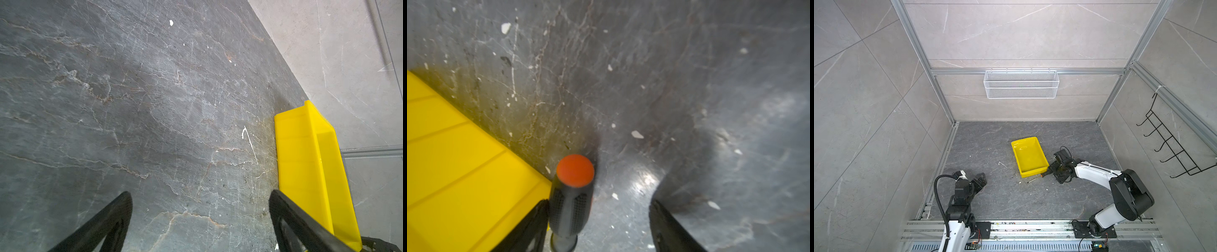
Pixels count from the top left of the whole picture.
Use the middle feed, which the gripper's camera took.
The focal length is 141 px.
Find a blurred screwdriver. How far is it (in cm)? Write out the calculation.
Location: (569, 202)
Edge pixels: (549, 200), (591, 206)
Span in the image = sqrt((591 - 549)^2 + (206 - 200)^2) = 42 px
Real span: about 2.5 cm
Distance from the camera = focal length * real span / span in the image = 141 * 2.5 / 42 = 8.4 cm
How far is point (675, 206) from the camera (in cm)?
8.8
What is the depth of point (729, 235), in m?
0.081
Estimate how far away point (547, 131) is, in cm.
10.7
